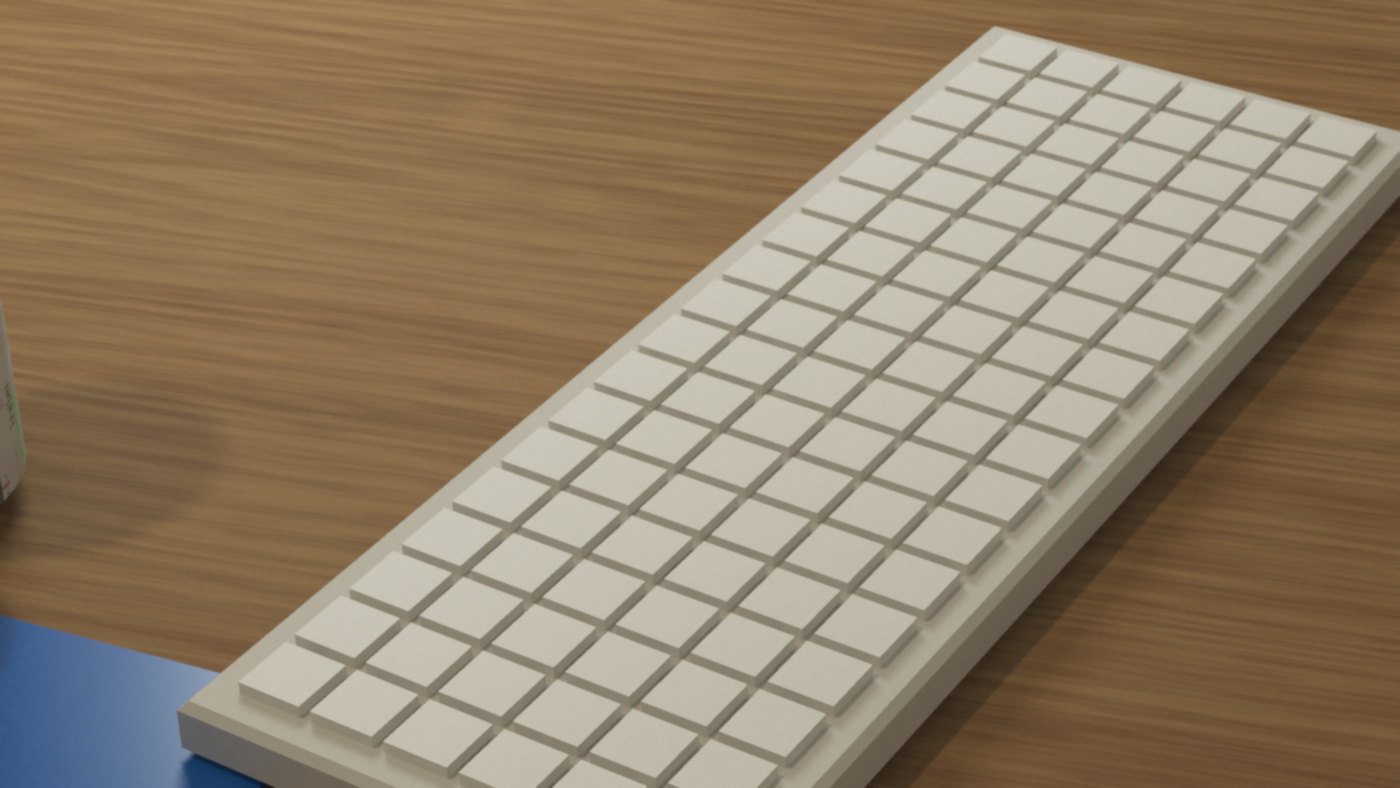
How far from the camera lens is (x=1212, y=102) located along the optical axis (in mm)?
900

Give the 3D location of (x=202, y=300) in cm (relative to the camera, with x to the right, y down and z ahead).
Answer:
(-12.9, -2.4, 86.4)

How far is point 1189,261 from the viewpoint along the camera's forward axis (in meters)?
0.832

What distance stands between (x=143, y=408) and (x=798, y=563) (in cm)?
18.6

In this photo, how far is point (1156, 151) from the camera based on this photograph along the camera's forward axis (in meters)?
0.878

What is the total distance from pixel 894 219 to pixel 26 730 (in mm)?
264

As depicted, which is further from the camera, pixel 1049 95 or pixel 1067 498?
pixel 1049 95

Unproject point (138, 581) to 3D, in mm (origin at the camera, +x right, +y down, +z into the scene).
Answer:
(-128, 43, 762)

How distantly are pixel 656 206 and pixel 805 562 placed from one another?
192 mm

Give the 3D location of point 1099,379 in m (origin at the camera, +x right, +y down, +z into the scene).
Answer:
(0.094, -0.003, 0.788)

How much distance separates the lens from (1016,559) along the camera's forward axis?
0.735m

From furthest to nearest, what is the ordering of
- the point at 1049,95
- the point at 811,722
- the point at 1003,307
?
1. the point at 1049,95
2. the point at 1003,307
3. the point at 811,722

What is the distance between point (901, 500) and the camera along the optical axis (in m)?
0.749

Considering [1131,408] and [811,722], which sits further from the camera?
[1131,408]

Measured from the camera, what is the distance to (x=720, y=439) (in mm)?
771

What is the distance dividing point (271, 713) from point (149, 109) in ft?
0.991

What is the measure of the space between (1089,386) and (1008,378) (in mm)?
19

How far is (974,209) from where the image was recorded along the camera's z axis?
85.6cm

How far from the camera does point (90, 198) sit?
909mm

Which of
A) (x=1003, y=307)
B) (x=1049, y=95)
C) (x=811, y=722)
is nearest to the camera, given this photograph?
(x=811, y=722)

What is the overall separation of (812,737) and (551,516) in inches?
3.73

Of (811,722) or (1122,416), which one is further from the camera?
(1122,416)

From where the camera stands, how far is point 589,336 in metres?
0.845
